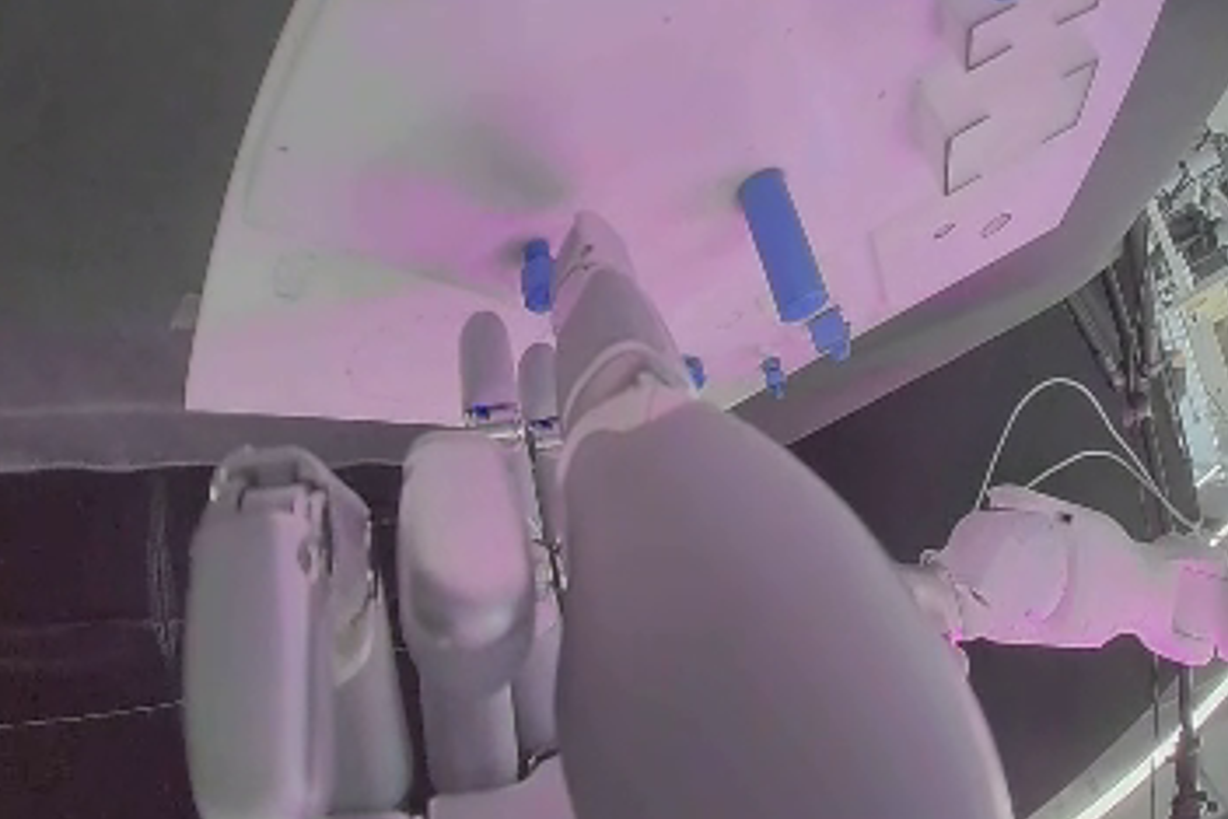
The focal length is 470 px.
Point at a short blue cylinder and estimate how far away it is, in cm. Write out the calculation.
Pixel: (785, 250)
Endpoints: (756, 172), (809, 317)
Size in pixels = sqrt((809 - 756)**2 + (317 - 172)**2) = 154 px
Real size ~ 4.3 cm
Depth = focal length * real size / size in pixels = 470 * 4.3 / 154 = 13.1 cm
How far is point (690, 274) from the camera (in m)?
0.204
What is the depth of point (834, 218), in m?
0.196
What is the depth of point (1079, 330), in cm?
59.3
